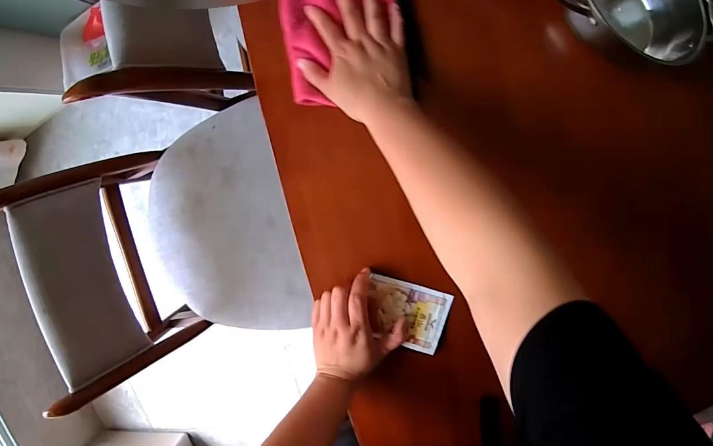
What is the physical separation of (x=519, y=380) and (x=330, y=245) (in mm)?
316

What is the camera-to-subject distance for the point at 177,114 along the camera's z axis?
1.26m

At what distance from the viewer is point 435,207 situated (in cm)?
37.0

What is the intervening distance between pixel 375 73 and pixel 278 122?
14.3cm

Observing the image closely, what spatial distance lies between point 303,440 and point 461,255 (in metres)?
0.25

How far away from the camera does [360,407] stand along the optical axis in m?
0.54

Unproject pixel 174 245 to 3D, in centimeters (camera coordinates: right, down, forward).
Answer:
(-40.8, 4.0, 84.4)

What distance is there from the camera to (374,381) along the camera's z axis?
0.53 metres

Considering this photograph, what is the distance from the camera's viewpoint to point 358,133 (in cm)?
48.2

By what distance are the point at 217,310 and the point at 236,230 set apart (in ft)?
0.65

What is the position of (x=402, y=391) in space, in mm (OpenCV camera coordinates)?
(65, 233, 524)

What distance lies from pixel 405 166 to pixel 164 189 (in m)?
0.64

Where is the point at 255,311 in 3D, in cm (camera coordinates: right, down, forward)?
(-21.7, 18.6, 82.9)

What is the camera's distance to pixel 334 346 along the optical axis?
492 mm

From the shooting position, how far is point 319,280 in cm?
53.1

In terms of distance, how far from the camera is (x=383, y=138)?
41.7 centimetres

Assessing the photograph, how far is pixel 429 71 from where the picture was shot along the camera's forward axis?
457 millimetres
